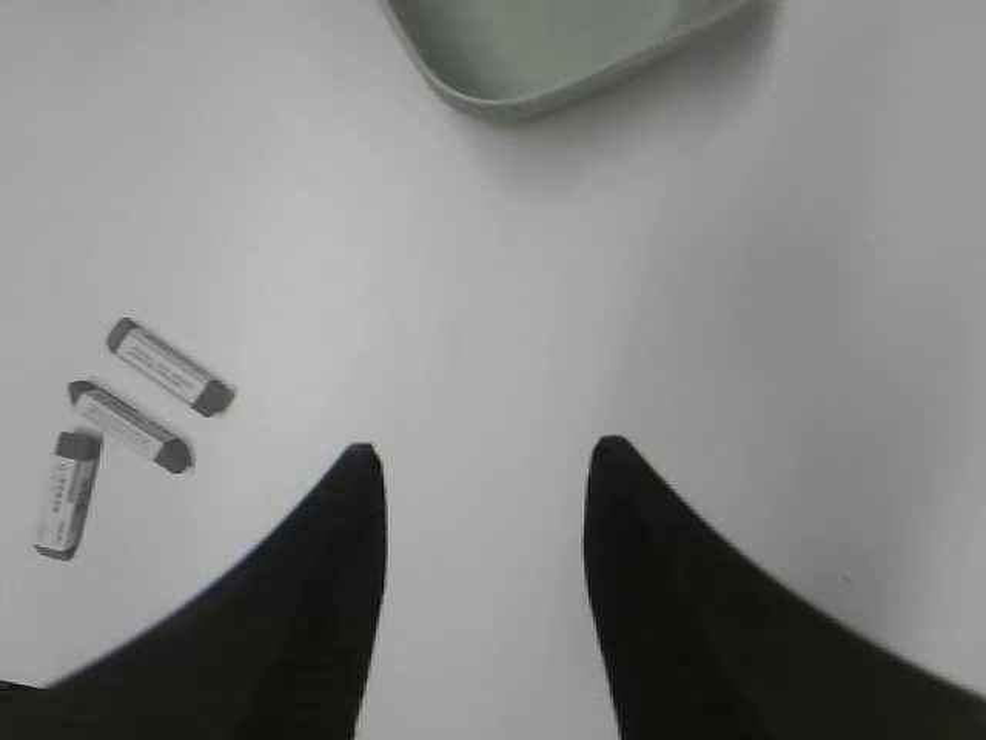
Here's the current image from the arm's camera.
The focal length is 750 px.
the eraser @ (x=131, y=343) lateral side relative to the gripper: left
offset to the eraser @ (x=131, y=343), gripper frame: 16.3 cm to the left; 7.5 cm down; 23.0 cm forward
